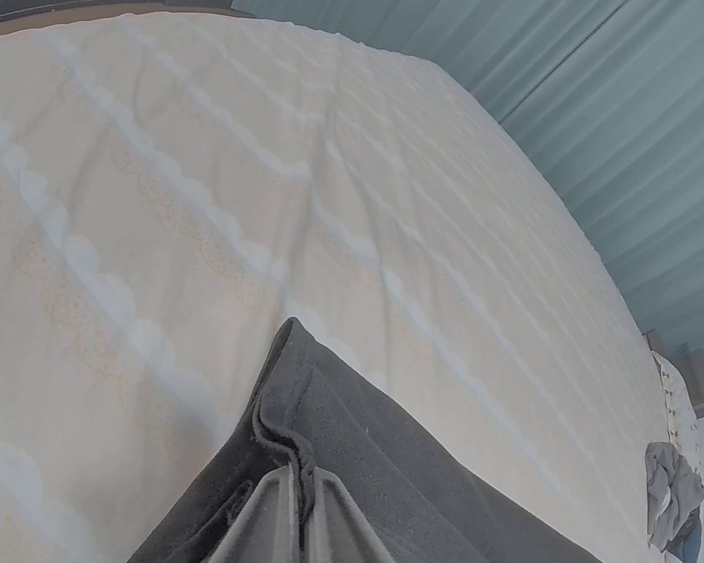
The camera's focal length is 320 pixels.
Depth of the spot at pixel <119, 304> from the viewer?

About 11.8 cm

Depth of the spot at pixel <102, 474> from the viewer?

About 8.2 cm

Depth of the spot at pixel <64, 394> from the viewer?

About 8.7 cm

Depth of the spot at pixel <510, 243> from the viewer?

About 43.3 cm

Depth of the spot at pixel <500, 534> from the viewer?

About 17.4 cm

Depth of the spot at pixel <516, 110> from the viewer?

About 123.8 cm

